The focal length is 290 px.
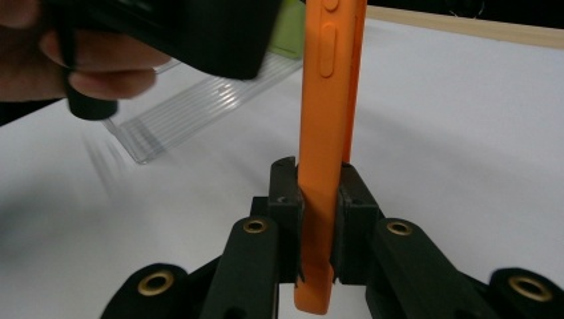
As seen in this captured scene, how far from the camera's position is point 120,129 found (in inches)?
13.07

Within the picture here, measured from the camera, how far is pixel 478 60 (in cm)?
29.2

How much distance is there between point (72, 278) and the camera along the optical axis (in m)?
0.205

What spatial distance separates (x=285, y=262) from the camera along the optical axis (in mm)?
76

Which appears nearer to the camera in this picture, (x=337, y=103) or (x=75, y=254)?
(x=337, y=103)

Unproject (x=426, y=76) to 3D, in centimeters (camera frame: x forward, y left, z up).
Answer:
(29.1, -14.6, 8.4)

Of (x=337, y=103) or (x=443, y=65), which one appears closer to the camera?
(x=337, y=103)

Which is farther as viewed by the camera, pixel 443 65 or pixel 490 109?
pixel 443 65

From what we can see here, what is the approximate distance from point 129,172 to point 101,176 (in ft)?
0.101

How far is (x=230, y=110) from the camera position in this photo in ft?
1.035

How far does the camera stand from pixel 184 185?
24.9 centimetres

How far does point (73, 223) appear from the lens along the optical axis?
0.243 m

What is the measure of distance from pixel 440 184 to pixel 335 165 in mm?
153

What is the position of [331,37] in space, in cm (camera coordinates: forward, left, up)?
(6.8, -1.2, 2.9)

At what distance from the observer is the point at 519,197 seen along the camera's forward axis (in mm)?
180

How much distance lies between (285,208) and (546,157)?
0.218 metres

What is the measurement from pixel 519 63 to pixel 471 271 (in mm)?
233

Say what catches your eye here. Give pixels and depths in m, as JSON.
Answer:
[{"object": "case", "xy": [327, 133], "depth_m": 0.076}]
